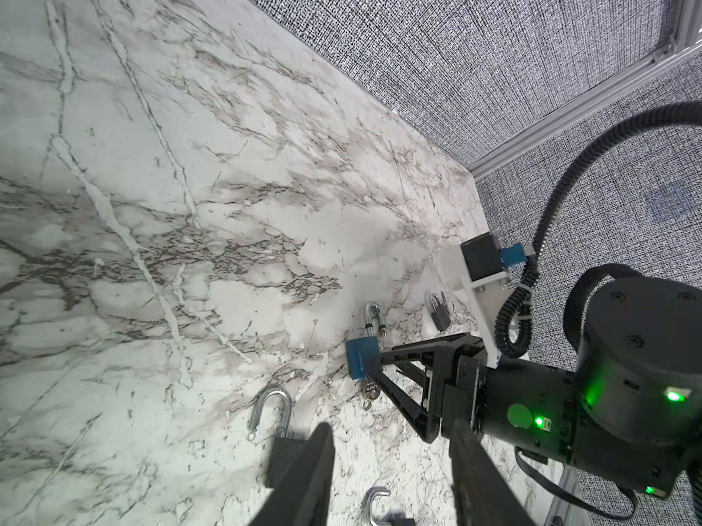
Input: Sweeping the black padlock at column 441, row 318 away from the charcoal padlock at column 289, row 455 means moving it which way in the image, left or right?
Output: Right.
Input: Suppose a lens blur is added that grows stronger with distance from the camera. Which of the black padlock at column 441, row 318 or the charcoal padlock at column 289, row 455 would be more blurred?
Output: The black padlock.
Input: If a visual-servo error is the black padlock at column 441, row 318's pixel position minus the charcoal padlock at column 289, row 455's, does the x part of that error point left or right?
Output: Right.
